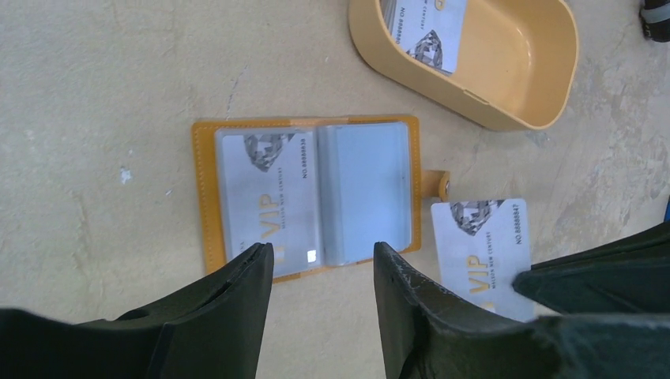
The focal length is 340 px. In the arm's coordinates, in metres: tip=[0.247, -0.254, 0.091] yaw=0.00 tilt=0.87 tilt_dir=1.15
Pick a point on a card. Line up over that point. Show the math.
Card: at (482, 242)
Going straight down, the gripper lands at: (277, 226)
Offset right in the image ≈ 0.107 m
Offset up in the image ≈ -0.007 m
Image right, in the arm's axes = (cos(yaw), sin(yaw)) = (cos(0.00), sin(0.00)) = (1.000, 0.000)
Image up, in the arm's axes = (-sin(yaw), cos(yaw)) = (0.000, 1.000)
Move = offset right × image right + offset up × image up = 0.107 × (1.000, 0.000) + (-0.007) × (0.000, 1.000) = (0.107, -0.007) m
New position = tip + move = (0.247, -0.254) + (0.107, -0.007) = (0.354, -0.261) m
Distance to move = √(0.107² + (-0.007)²) = 0.107 m
Lined up to begin with (within 0.02 m)? 0.107 ≥ 0.02, so no
